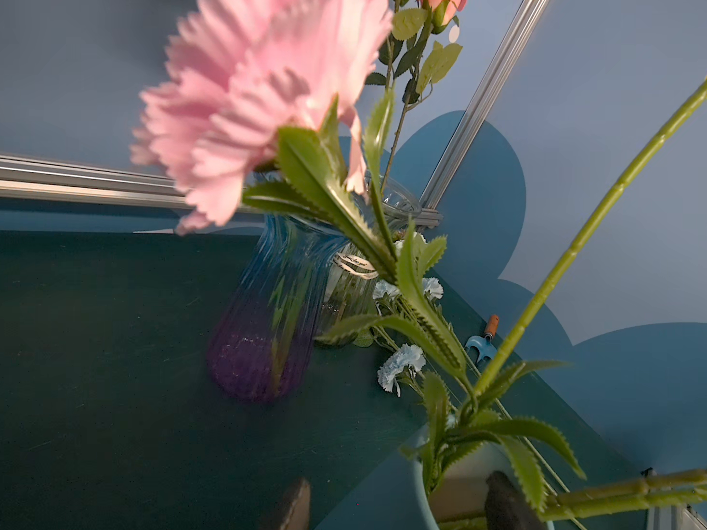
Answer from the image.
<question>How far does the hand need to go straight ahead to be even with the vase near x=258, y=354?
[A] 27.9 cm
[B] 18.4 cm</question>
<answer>B</answer>
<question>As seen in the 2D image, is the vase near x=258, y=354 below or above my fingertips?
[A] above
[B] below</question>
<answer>A</answer>
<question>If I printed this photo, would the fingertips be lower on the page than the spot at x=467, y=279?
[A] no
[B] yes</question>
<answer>B</answer>
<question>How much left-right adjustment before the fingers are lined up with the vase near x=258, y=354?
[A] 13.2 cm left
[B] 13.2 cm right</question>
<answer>A</answer>
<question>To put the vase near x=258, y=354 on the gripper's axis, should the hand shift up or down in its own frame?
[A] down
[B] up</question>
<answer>A</answer>
